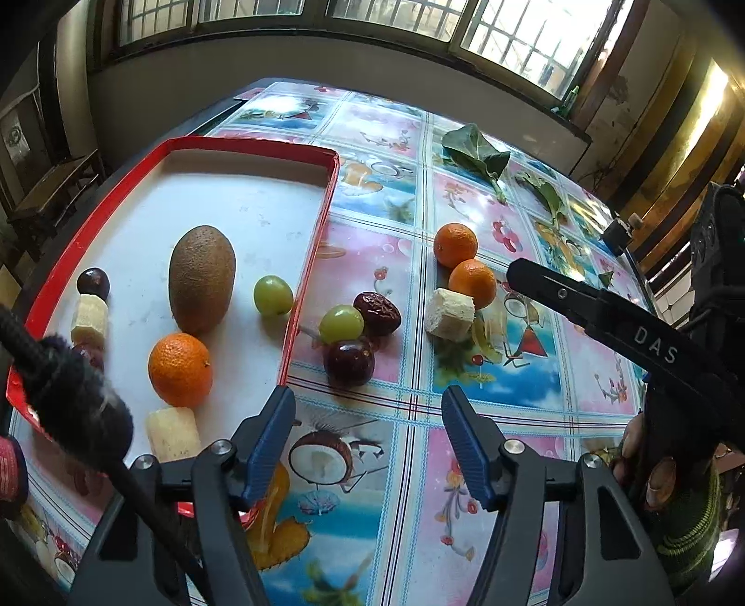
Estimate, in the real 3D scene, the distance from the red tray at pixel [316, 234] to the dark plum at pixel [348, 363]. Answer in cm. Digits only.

8.3

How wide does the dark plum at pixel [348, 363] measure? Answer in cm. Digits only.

2.6

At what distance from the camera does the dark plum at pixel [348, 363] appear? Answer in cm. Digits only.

14.4

